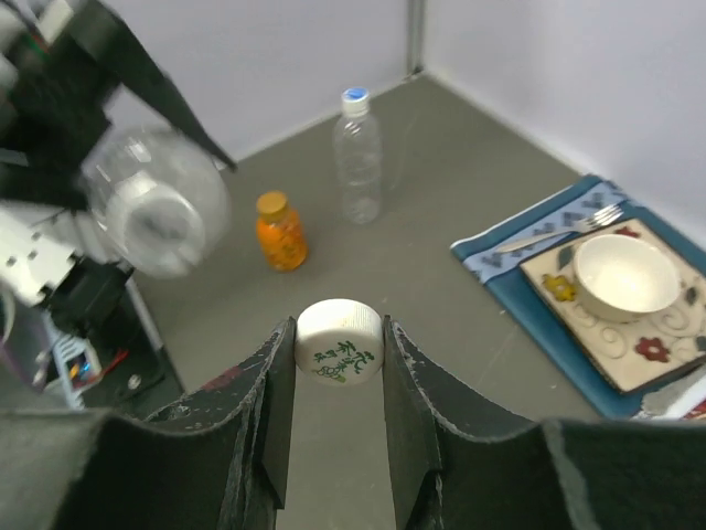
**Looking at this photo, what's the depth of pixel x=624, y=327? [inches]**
21.5 inches.

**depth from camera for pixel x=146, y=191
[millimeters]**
163 millimeters.

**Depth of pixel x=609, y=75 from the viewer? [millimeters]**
644 millimeters.

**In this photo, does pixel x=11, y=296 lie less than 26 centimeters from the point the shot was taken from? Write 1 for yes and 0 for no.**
0

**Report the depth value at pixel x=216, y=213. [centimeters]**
18.7 centimeters.

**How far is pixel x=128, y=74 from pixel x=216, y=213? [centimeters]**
9.5 centimeters.

